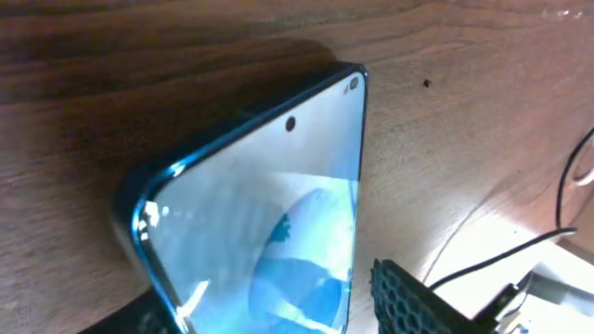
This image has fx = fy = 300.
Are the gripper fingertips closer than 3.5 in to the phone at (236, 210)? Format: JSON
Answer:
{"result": true}
